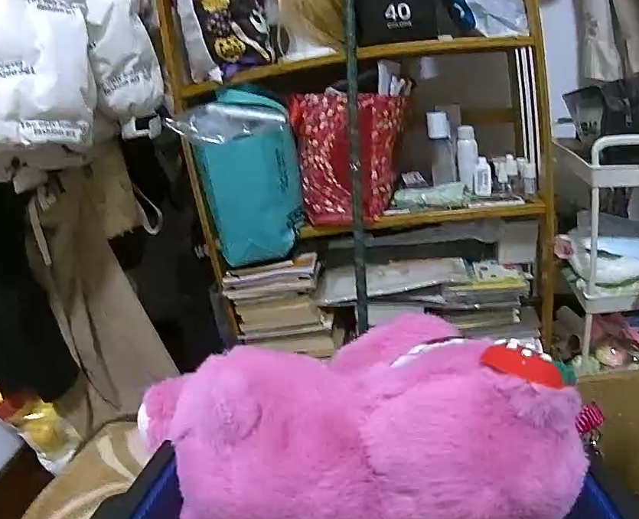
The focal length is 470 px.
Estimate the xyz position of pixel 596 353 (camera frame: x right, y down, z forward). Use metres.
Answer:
(0.588, 0.190, 0.867)

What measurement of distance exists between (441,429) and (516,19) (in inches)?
33.91

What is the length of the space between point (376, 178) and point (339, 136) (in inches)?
4.14

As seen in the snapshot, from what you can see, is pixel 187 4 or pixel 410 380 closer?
pixel 410 380

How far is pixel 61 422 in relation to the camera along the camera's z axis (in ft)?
2.89

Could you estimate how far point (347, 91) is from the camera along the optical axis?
785 mm

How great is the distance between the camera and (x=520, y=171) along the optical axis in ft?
2.92

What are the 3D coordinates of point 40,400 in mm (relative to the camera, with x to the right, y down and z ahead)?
(-609, 278, 855)

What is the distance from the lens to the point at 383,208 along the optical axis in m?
0.90

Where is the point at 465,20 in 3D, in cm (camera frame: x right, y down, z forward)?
(25.6, -45.6, 77.4)

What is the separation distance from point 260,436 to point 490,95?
3.598ft

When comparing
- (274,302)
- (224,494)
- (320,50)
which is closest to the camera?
(224,494)

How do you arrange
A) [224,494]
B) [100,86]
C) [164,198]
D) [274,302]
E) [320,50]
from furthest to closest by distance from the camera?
[164,198] → [274,302] → [320,50] → [100,86] → [224,494]

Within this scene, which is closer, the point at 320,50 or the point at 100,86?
the point at 100,86

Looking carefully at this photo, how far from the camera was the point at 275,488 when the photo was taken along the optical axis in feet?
0.28

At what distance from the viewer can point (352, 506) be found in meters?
0.08

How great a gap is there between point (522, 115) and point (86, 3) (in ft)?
3.04

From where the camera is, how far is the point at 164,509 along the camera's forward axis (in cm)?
8.5

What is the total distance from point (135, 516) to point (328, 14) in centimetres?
89.2

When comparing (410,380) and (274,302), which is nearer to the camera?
(410,380)

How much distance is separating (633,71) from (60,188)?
3.833 feet

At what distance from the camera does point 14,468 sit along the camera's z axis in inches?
36.60

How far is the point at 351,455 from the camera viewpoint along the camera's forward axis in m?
0.09
